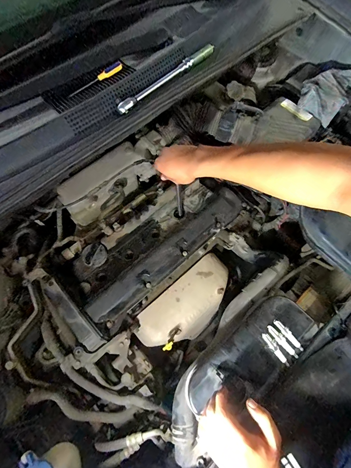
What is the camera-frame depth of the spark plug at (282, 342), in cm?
50.6
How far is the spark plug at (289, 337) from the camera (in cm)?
51.7
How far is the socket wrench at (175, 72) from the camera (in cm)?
63.1
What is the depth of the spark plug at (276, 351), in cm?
50.3
